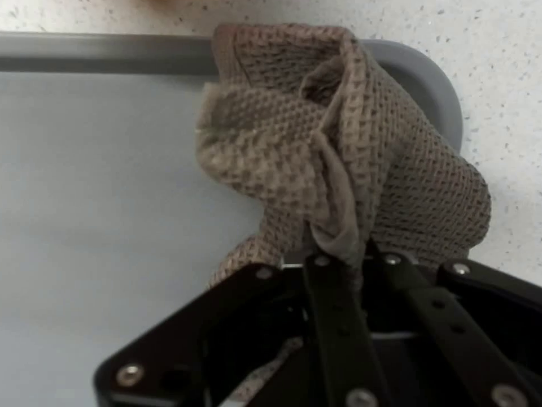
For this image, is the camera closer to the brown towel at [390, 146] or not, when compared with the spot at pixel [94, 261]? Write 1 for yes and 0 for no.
1
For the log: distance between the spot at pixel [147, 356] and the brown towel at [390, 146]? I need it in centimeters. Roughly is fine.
Close to 10 cm.
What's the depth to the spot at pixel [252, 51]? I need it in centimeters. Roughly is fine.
The spot at pixel [252, 51] sits about 15 cm away.
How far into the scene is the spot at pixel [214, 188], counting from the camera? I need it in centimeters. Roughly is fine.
25 cm or so.
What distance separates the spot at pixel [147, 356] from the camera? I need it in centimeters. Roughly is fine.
About 9 cm from the camera.
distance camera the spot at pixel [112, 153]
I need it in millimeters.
Around 235 mm.
